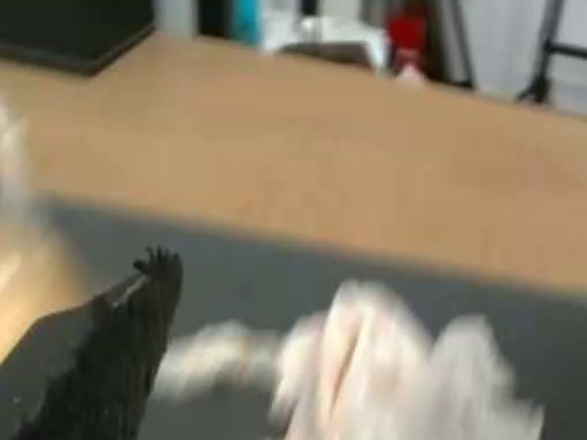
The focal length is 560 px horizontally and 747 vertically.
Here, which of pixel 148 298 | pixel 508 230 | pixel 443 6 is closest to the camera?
pixel 148 298

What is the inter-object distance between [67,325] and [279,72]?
0.413 meters

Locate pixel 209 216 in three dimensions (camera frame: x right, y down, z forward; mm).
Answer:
(-46, -1, 326)

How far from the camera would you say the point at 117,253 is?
0.297 meters

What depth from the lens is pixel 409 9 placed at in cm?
257.6

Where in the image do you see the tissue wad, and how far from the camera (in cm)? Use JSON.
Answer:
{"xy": [380, 433], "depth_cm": 18.9}

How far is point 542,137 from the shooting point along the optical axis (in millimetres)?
431

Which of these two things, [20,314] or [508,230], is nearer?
[20,314]

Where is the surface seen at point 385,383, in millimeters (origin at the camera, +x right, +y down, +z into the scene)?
(32, 43, 193)

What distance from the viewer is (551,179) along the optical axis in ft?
1.244

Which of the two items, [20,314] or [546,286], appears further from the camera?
[546,286]

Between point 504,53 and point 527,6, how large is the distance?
0.606ft

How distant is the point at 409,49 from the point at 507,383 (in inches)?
87.69

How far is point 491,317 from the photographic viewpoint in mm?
269

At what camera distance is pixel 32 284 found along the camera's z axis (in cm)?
20.3

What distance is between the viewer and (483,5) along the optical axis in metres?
2.508

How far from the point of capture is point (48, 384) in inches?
3.31

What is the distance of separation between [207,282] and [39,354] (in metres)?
0.193
